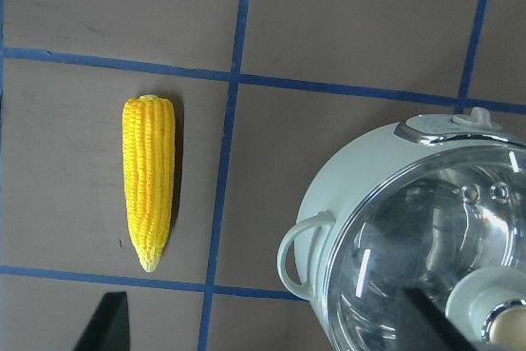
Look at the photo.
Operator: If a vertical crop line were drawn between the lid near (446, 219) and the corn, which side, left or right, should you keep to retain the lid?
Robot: right
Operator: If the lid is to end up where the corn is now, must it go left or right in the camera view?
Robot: left
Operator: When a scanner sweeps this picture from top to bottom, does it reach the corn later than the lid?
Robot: no
